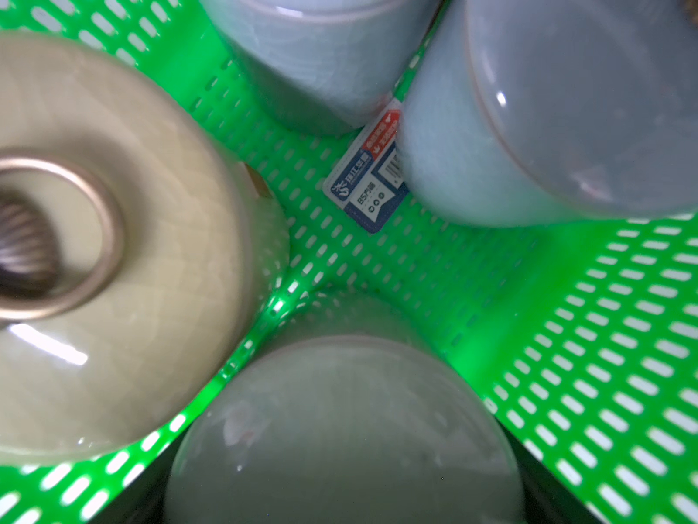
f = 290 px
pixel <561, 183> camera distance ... 63 mm
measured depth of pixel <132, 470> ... 106 mm
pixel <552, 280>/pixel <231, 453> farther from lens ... pixel <552, 280>
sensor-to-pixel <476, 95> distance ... 64 mm
